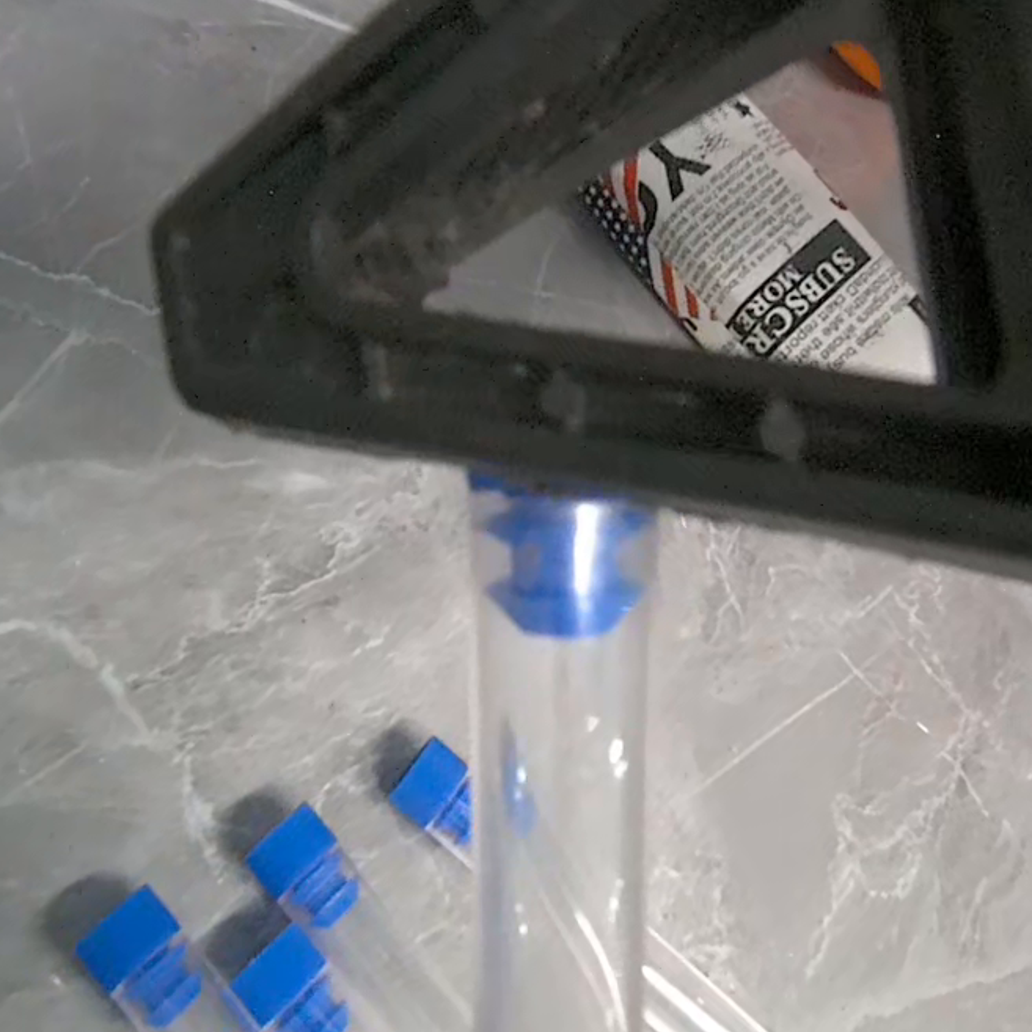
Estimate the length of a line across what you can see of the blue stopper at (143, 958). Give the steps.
Physical span ≈ 2.0 cm
Edge pixels: (107, 916), (186, 1008)
Apparent span = √((186 − 107)² + (1008 − 916)²) = 121 px
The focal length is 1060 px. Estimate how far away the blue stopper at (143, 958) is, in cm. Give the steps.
Distance = focal length × physical span ÷ apparent span = 1060 × 2.0 ÷ 121 = 17.5 cm
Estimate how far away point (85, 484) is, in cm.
22.8
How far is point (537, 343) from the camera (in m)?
0.069
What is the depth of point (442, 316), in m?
0.072
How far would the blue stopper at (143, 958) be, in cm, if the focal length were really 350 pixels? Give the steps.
Distance = focal length × physical span ÷ apparent span = 350 × 2.0 ÷ 121 = 5.8 cm
